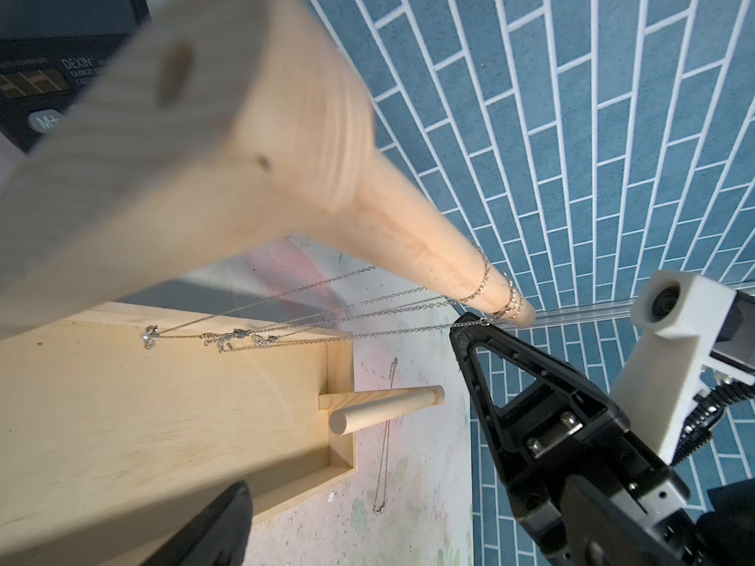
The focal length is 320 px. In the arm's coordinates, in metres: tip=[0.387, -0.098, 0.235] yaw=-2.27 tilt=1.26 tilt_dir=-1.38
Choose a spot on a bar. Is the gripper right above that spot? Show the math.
Bar: at (406, 230)
Going straight down, the gripper lands at: (79, 460)
Gap right in the image ≈ -0.046 m, ignoring height (the point only appears right of the landing spot because of the viewpoint)
Gap up in the image ≈ 0.049 m
Image right, in the arm's axes = (cos(yaw), sin(yaw)) = (cos(-2.27), sin(-2.27)) = (-0.644, -0.765)
Image up, in the arm's axes = (-sin(yaw), cos(yaw)) = (0.765, -0.644)
Move = gap right × image right + gap up × image up = -0.046 × (-0.644, -0.765) + 0.049 × (0.765, -0.644) = (0.067, 0.004) m
Target = tip + move = (0.387, -0.098) + (0.067, 0.004) = (0.454, -0.094) m
Distance to move = √(0.067² + 0.004²) = 0.067 m
Lined up (within 0.02 m)? 0.067 ≥ 0.02, so no
